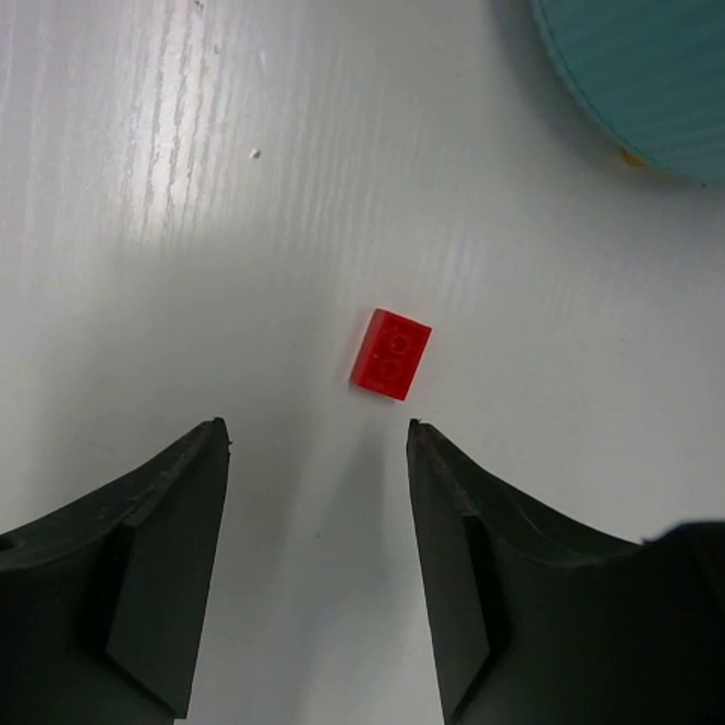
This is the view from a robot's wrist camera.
Query: How far must the arm move sideways so the gripper is aligned with the red lego located at <394, 340>?
Result: Best guess: 0.023 m to the right.
Query: Tool tip moves 0.02 m along its heading. Still short of the teal bowl located at <704, 86> afterwards? Yes or no?
Result: Yes.
Query: Does the TCP fall short of the red lego located at <394, 340> after 0.02 m along its heading? Yes or no?
Result: Yes.
Query: What's the horizontal offset of the teal bowl located at <704, 86> from the tool tip in this view?
Result: Approximately 0.088 m to the right.
